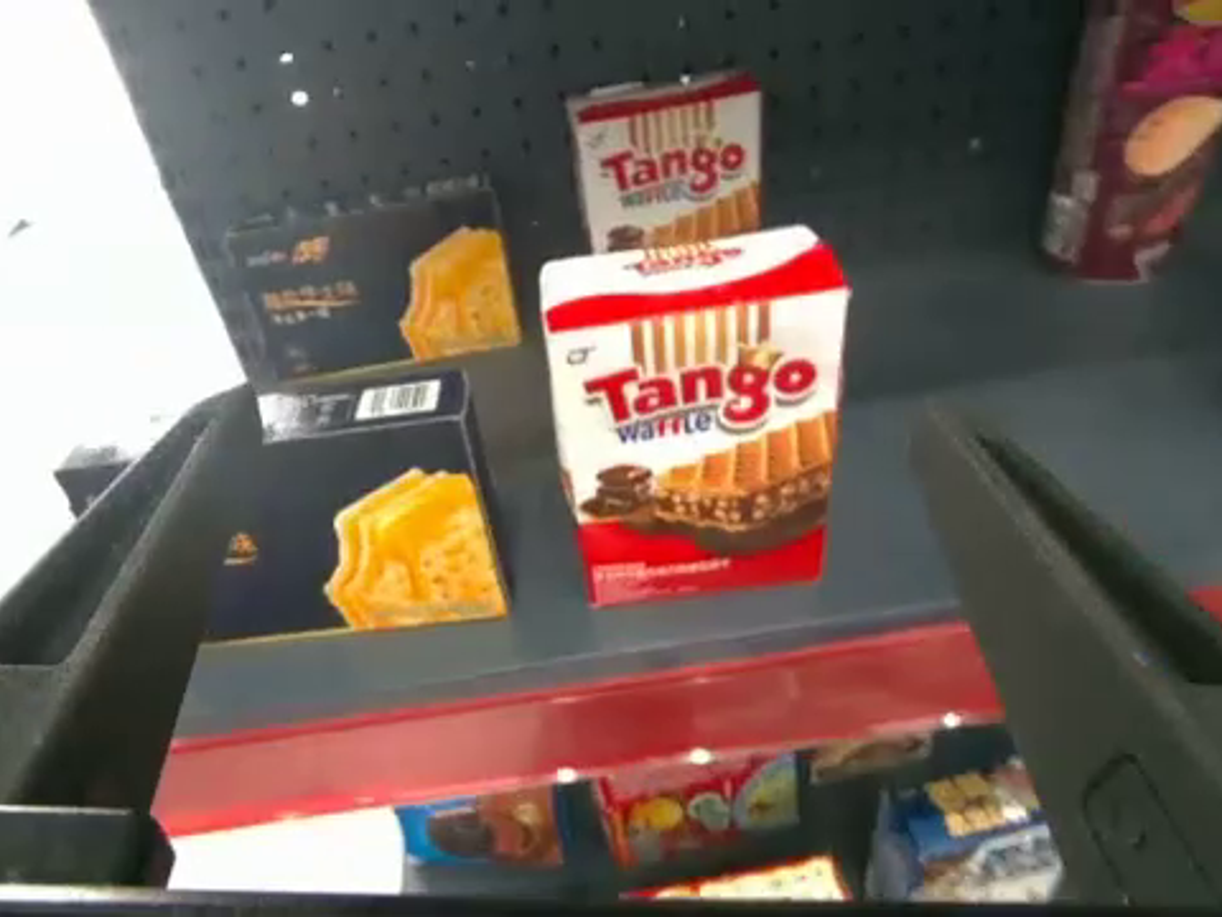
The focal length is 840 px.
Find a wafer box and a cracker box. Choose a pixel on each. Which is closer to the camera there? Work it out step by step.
Wafer box: at (378, 284), depth ≈ 50.1 cm
Cracker box: at (696, 332), depth ≈ 28.1 cm
Depths: 28.1 < 50.1
Closer to the camera: cracker box
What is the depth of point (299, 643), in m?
0.37
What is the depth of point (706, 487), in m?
0.32
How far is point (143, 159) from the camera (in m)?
0.49
